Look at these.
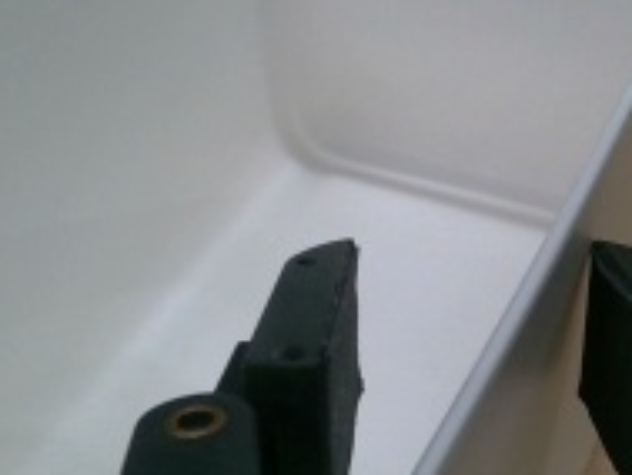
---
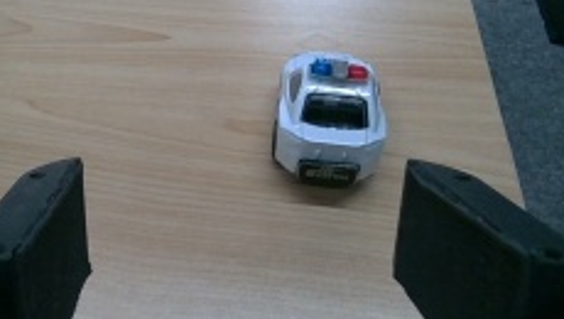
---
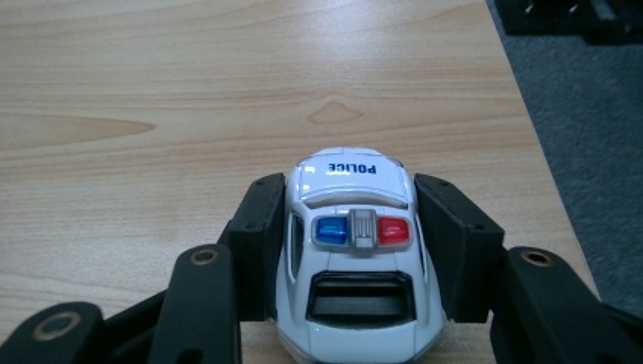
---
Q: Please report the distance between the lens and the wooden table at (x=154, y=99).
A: Its depth is about 14.0cm.
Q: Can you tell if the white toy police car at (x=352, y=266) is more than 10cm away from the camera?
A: no
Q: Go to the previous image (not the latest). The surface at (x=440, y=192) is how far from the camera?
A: Around 9.3cm.
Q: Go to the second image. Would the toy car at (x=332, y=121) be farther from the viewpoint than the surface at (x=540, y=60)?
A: no
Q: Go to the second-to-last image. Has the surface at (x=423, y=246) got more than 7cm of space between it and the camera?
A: yes
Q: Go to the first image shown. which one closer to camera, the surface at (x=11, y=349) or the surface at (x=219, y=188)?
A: The surface at (x=11, y=349) is closer to the camera.
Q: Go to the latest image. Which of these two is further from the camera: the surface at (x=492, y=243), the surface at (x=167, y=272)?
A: The farther one is the surface at (x=167, y=272).
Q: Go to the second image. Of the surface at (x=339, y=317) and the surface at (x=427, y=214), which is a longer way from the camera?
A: The surface at (x=339, y=317) is the more distant one.
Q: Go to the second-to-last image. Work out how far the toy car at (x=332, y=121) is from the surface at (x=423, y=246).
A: That's roughly 10.8cm.
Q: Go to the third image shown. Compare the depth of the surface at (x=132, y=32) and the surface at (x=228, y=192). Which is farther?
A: Looks like the surface at (x=132, y=32).
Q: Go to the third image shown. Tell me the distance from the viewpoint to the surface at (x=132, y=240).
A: I'd estimate 11.2cm.
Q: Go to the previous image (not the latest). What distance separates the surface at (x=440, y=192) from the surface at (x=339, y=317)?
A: About 10.2cm apart.
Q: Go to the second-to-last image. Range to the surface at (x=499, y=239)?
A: Estimated at 7.9cm.
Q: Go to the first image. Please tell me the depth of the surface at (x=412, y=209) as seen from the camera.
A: 28.8cm or so.
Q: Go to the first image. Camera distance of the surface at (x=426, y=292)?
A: Close to 25.9cm.
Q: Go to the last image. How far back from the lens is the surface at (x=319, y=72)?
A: I'd estimate 14.5cm.
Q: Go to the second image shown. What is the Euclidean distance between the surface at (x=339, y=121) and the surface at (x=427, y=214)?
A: They're about 10.9cm apart.
